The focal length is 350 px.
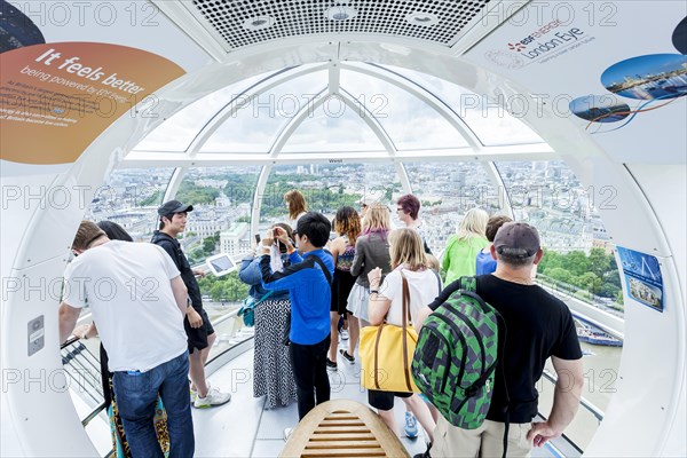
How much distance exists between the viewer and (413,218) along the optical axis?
12.4ft

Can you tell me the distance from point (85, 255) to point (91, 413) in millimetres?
1220

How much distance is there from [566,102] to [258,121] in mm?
4234

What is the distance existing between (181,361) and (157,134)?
2966mm

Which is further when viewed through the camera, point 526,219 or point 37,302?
point 526,219

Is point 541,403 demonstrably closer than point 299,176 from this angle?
Yes

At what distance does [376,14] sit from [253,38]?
578 mm

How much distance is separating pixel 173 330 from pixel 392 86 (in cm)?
428

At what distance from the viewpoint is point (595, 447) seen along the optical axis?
7.77 feet

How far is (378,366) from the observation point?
2.40 metres

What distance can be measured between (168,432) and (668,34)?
3.33 meters

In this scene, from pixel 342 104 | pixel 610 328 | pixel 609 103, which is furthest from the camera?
pixel 342 104

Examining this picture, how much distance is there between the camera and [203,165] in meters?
4.61

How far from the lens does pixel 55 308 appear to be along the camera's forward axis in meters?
1.78

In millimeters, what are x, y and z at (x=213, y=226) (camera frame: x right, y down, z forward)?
(-1994, -44, 5316)

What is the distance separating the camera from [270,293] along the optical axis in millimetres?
3387

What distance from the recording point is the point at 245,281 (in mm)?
3020

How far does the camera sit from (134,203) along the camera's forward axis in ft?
14.0

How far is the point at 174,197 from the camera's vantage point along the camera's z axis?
472 centimetres

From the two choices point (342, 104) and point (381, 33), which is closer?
point (381, 33)

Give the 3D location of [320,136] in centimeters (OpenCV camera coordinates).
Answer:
(-37, -147, 553)

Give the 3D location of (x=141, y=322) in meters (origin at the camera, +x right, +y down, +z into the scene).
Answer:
(-1.20, 0.55, 2.06)

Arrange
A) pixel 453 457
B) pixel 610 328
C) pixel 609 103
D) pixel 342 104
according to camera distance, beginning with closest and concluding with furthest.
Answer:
pixel 609 103, pixel 453 457, pixel 610 328, pixel 342 104
